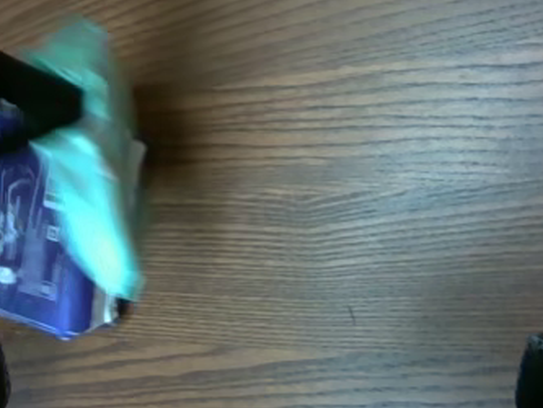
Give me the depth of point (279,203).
Roughly 0.322 m.
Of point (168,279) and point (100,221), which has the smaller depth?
Point (100,221).
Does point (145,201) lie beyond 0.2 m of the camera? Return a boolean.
True
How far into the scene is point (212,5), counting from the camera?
Roughly 0.335 m.
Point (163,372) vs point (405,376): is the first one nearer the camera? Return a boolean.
False
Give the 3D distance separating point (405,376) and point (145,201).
Roughly 0.193 m.
